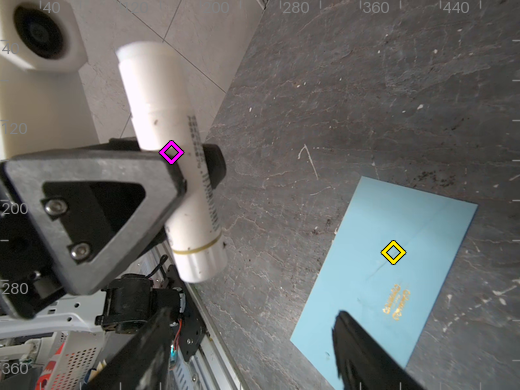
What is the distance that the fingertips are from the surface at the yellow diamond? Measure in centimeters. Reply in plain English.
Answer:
Straight-line range from the fingertips to the surface at the yellow diamond: 20.6 centimeters.
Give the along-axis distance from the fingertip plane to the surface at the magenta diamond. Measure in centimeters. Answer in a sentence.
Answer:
The gripper's remaining advance to be level with the surface at the magenta diamond is 2.1 centimeters.
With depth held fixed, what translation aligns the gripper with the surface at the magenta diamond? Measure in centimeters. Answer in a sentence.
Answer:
For a straight-on approach to the surface at the magenta diamond, shift the end effector 3.0 centimeters left and 6.3 centimeters up.
